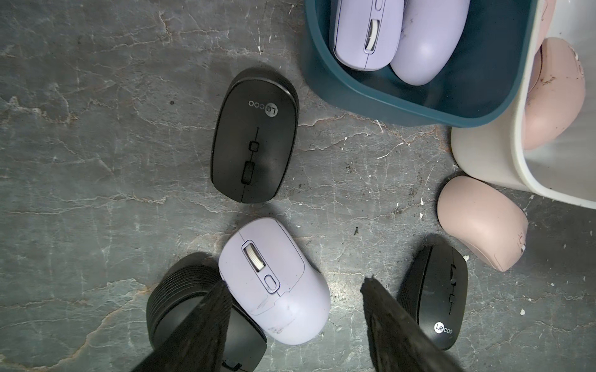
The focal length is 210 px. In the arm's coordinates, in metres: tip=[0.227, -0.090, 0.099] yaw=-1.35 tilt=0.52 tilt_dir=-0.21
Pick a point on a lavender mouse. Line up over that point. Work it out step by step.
Lavender mouse: at (274, 283)
Where the gripper would land: (278, 250)
Error right in the image ≈ -0.004 m
Error up in the image ≈ -0.021 m
Image right, in the arm's axes = (cos(yaw), sin(yaw)) = (cos(-1.35), sin(-1.35)) = (0.219, -0.976)
Image up, in the arm's axes = (-sin(yaw), cos(yaw)) = (0.976, 0.219)
Move = error right * image right + error up * image up = -0.004 * (0.219, -0.976) + (-0.021) * (0.976, 0.219) = (-0.021, -0.001) m
Goal = tip + move = (0.227, -0.090) + (-0.021, -0.001) = (0.206, -0.091) m
Distance to move = sqrt((-0.021)^2 + (-0.001)^2) = 0.021 m
Lined up before moving (within 0.02 m)? 0.021 >= 0.02, so no
